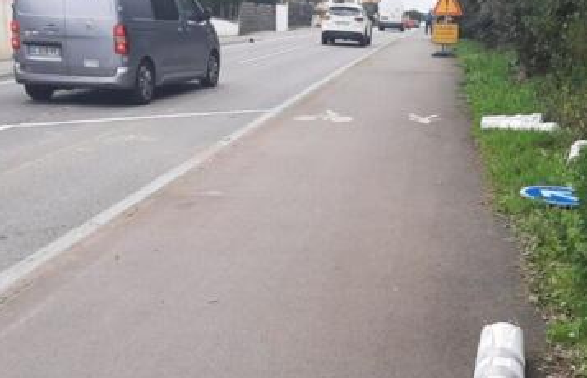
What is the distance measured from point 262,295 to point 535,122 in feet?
23.2

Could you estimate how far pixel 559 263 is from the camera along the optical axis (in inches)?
238

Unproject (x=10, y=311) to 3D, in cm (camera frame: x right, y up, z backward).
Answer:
(-156, -68, -548)

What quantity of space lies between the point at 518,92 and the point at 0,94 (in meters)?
8.84

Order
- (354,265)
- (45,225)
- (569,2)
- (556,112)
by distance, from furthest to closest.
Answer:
(569,2) > (556,112) > (45,225) > (354,265)

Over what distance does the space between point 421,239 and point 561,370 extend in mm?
2687

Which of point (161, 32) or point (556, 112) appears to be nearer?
point (556, 112)

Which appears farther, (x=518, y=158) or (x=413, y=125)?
(x=413, y=125)

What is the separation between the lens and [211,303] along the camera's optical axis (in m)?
5.56

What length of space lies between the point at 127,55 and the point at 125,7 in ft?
2.46

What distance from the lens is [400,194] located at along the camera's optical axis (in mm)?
8834

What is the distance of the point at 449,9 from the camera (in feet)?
106

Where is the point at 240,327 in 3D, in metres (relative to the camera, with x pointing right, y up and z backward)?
(-0.28, -0.74, -5.15)

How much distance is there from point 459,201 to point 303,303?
3.35 meters

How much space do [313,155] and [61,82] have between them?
19.8ft

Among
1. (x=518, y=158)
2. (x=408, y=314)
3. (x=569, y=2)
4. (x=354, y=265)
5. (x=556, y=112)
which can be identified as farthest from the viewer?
(x=569, y=2)

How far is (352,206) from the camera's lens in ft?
27.2

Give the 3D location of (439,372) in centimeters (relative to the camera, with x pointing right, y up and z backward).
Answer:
(70, -88, -452)

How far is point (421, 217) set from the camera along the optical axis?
787cm

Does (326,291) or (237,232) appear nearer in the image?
(326,291)

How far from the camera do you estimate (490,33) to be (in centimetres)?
3023

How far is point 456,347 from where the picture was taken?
484 centimetres

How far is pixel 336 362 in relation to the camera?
15.3 feet
